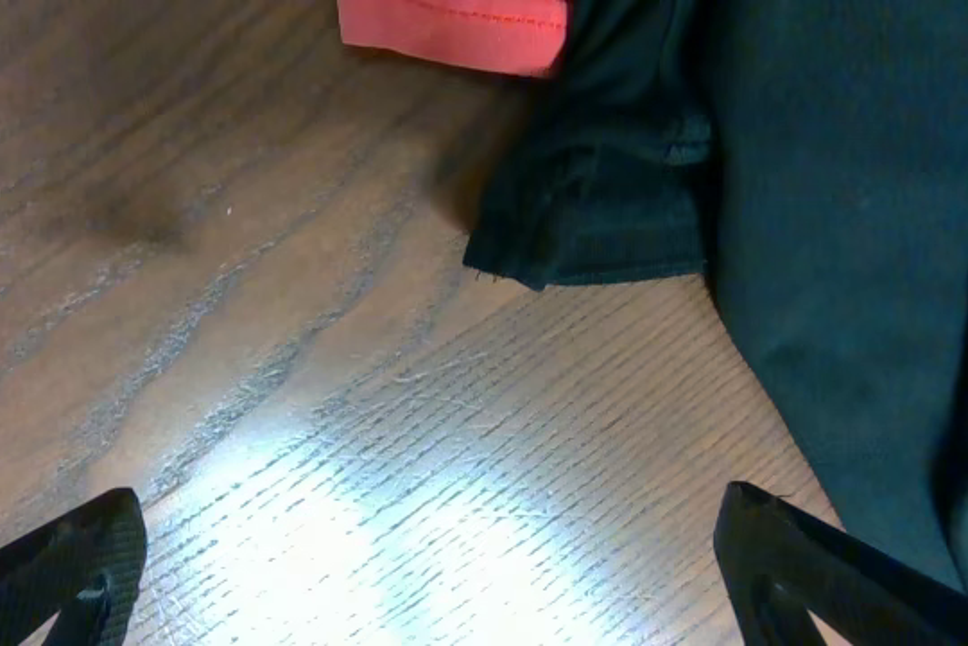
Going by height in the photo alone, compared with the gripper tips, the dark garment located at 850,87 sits higher.
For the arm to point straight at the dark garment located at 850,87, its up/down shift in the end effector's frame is 6.4 cm up.
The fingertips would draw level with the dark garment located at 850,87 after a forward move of 8.4 cm.
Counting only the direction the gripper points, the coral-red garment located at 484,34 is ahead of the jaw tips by 8.5 cm.
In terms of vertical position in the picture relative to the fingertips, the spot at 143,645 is further down.
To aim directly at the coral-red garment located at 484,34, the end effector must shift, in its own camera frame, up.
